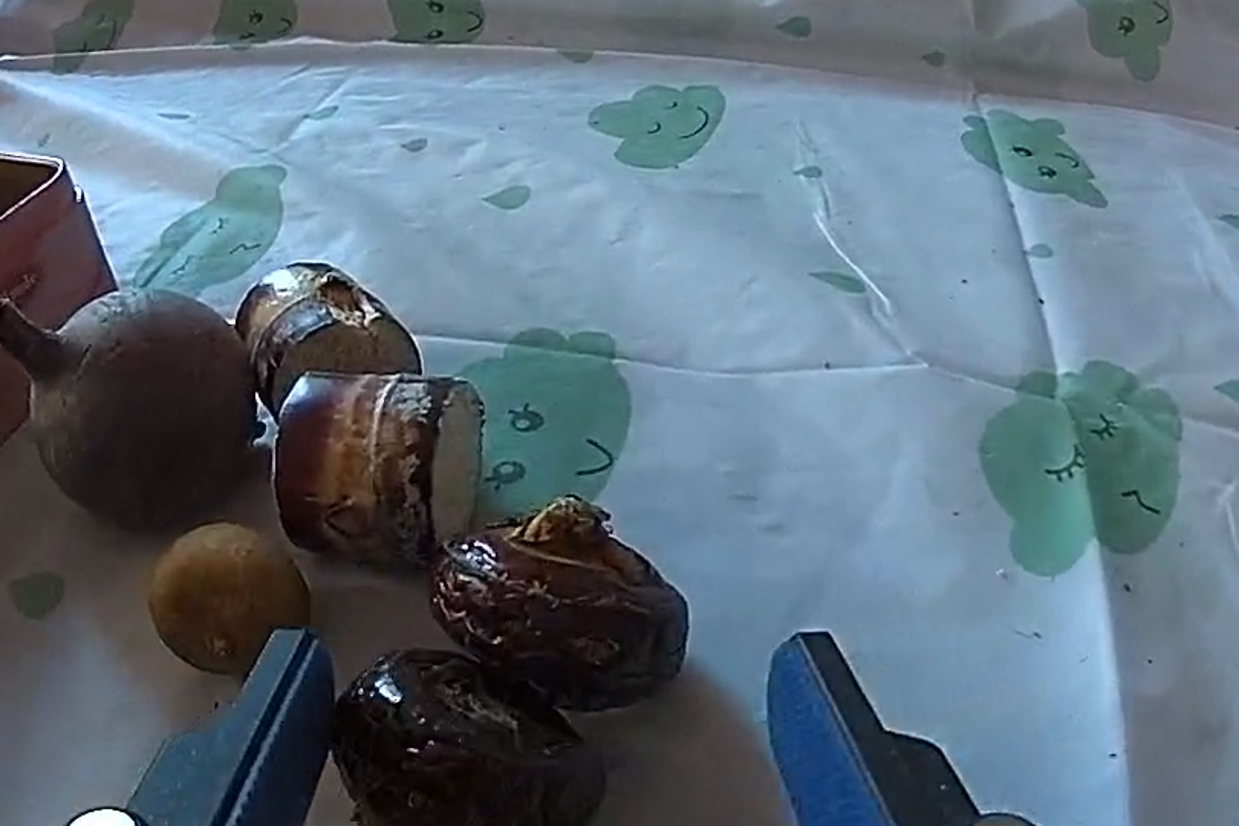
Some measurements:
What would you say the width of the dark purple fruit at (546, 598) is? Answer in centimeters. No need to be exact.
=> 3 cm.
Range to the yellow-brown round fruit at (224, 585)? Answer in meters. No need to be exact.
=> 0.14 m.
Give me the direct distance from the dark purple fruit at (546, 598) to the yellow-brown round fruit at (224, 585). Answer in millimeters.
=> 55 mm.
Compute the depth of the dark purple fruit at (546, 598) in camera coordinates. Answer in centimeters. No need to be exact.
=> 12 cm.
